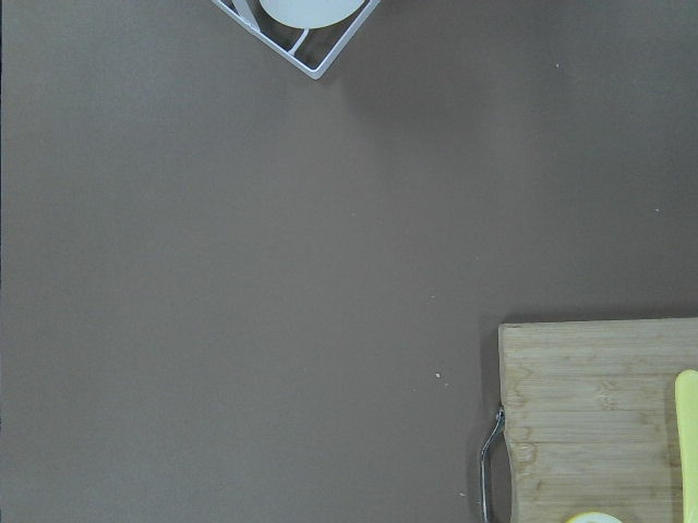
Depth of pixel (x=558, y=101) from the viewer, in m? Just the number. 0.39
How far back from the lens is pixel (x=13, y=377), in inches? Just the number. 16
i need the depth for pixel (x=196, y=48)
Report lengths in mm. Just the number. 409
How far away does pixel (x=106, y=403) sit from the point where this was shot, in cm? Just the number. 40
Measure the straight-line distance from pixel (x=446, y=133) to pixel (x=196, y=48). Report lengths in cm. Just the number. 21
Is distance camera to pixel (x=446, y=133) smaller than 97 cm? Yes.
